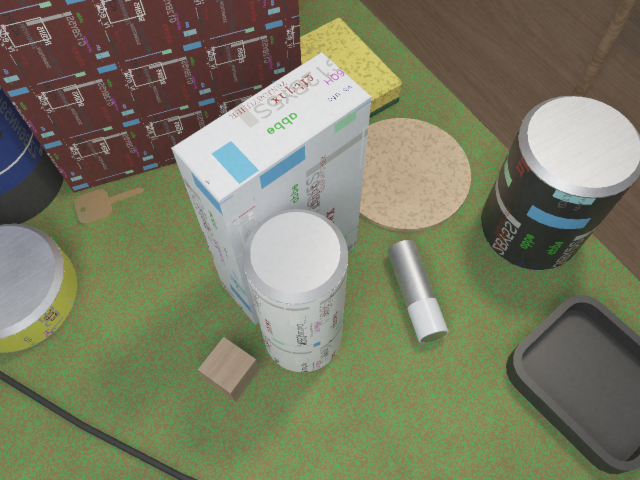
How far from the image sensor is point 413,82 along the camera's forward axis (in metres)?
0.532

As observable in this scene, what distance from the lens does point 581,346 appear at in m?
0.423

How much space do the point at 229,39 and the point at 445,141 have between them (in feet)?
0.631

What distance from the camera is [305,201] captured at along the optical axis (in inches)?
13.59

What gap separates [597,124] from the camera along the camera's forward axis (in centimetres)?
37.5

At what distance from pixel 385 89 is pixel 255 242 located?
23.6cm

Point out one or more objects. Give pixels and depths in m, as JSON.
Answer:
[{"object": "key", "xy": [100, 204], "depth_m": 0.475}, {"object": "can", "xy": [298, 286], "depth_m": 0.302}]

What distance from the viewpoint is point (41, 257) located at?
0.420 meters

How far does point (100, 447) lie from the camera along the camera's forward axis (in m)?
0.397

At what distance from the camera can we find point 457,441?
398 millimetres

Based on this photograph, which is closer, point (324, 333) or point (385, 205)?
point (324, 333)

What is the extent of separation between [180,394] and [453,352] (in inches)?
7.30

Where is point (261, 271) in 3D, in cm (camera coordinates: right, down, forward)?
(-2.9, 1.5, 30.6)

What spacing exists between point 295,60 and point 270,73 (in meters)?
0.020

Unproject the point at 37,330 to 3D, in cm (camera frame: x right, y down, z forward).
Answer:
(-18.7, 6.0, 41.2)

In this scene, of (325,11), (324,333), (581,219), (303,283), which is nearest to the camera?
(303,283)

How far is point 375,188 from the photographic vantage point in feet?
1.573

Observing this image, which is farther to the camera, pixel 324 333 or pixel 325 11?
pixel 325 11
